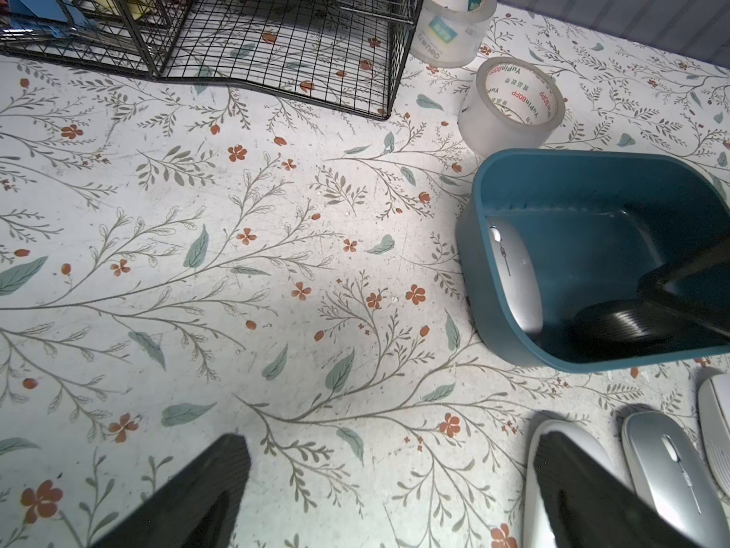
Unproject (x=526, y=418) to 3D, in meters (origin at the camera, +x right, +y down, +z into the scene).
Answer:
(0.125, 0.105, 0.228)

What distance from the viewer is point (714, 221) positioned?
9.95 inches

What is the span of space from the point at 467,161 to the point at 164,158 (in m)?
0.280

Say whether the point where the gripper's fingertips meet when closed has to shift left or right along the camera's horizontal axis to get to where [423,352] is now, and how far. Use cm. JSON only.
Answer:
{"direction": "right", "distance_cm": 3.9}

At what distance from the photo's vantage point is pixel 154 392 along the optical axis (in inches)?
8.27

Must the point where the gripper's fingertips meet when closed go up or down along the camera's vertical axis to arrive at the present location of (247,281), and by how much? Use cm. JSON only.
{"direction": "up", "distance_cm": 4.5}

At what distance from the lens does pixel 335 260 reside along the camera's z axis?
0.844ft

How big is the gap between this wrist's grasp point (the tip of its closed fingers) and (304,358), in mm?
142

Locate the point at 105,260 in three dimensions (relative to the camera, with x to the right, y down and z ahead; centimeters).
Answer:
(-18.6, -0.9, 23.7)

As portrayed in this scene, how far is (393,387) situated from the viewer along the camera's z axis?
8.93 inches

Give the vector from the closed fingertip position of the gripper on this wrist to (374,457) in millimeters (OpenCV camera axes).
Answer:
(0, 67, 114)

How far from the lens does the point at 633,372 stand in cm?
25.2

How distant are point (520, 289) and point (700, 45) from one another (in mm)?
615

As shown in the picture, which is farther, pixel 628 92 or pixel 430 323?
pixel 628 92

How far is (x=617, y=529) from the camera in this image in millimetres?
58

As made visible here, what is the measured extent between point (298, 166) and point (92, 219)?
0.518 feet

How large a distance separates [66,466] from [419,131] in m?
0.359

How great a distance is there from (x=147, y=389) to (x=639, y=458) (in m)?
0.347

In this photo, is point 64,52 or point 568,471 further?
point 64,52

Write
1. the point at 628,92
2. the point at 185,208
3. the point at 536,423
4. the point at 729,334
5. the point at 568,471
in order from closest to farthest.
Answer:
the point at 568,471 → the point at 729,334 → the point at 536,423 → the point at 185,208 → the point at 628,92

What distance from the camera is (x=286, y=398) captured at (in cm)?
21.7

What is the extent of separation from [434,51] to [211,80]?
24.0 cm

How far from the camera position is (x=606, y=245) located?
29.1 centimetres

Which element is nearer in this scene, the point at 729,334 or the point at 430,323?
the point at 729,334

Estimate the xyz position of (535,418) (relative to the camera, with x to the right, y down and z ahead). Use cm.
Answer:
(13.3, 10.5, 22.9)

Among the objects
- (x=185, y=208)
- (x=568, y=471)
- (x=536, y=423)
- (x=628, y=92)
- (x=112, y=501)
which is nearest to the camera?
(x=568, y=471)

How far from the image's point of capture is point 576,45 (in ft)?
1.353
